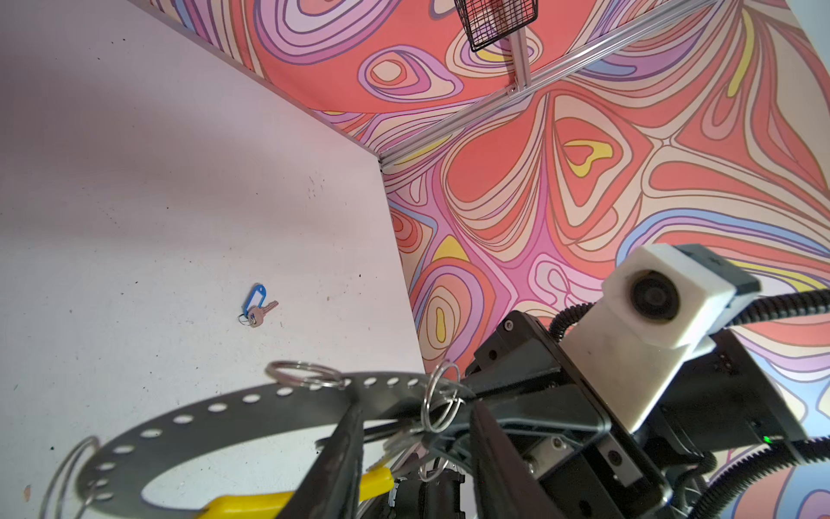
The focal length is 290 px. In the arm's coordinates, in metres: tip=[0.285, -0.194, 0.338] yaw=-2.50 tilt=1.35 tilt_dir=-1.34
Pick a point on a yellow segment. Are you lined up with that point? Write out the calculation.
Yellow segment: at (223, 503)
Spot straight below the gripper: (385, 426)
Offset right in the image ≈ -0.008 m
Offset up in the image ≈ -0.019 m
Image right, in the arm's axes = (cos(yaw), sin(yaw)) = (cos(-2.50), sin(-2.50)) = (-0.801, -0.598)
Image up, in the arm's axes = (-sin(yaw), cos(yaw)) = (0.598, -0.801)
Move = offset right × image right + offset up × image up = -0.008 × (-0.801, -0.598) + (-0.019) × (0.598, -0.801) = (-0.005, 0.020) m
New position = tip + move = (0.285, -0.194) + (-0.005, 0.020) = (0.280, -0.174) m
Length of the move = √((-0.005)² + 0.020²) = 0.021 m
Lined up (within 0.02 m)? 0.021 ≥ 0.02, so no
